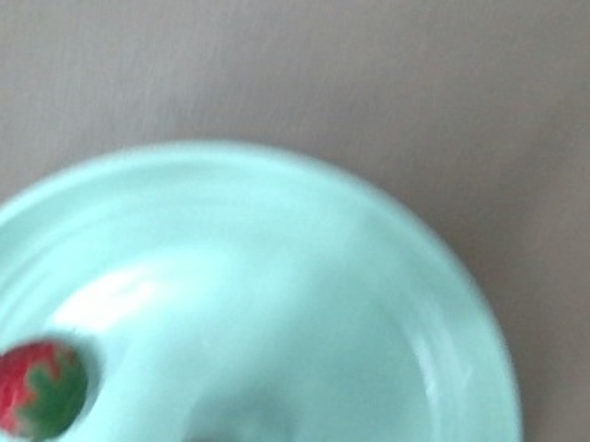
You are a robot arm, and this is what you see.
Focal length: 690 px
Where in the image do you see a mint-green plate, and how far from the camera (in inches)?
(423, 318), 8.3 inches

